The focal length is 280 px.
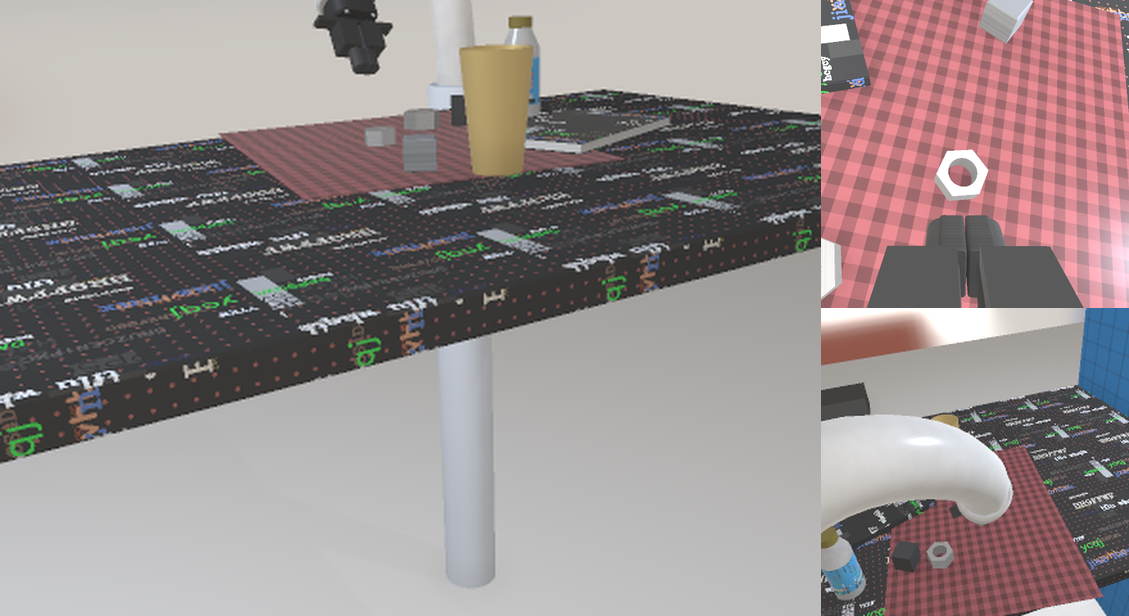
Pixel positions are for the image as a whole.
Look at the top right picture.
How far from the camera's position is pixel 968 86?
0.24m

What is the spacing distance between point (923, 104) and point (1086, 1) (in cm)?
22.9

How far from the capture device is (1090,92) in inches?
10.70

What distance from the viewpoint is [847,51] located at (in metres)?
0.21

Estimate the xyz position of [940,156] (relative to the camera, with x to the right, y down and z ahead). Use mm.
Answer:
(-26, 2, 212)

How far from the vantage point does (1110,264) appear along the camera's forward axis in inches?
8.55

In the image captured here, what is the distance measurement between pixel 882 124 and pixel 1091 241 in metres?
0.18

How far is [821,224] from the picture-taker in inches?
6.91

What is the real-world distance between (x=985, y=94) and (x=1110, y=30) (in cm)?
17.0

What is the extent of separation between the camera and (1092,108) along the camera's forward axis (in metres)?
0.27

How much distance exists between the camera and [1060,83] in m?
0.27

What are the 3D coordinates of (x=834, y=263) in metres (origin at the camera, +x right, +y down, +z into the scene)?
(-0.079, 0.061, 0.154)

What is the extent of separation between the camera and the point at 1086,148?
24.8 centimetres

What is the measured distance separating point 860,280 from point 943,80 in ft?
0.53
